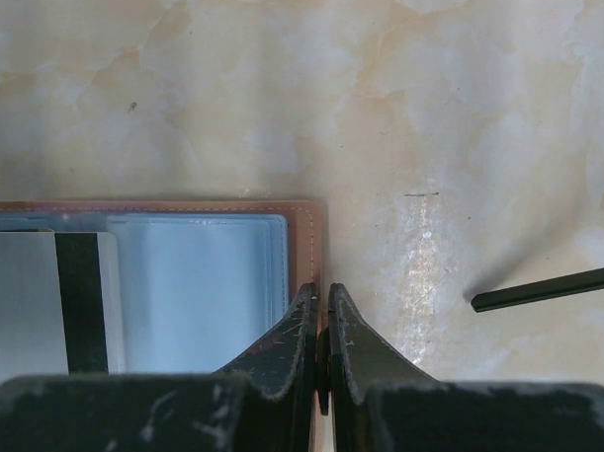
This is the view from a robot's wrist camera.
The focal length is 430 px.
| the point at (46,105) depth value (centimeters) | 15.1 |
| lens-to-point at (359,240) distance (centimeters) | 15.5 |
| d(the point at (485,373), the point at (459,249)) (centimeters) | 5.3 |
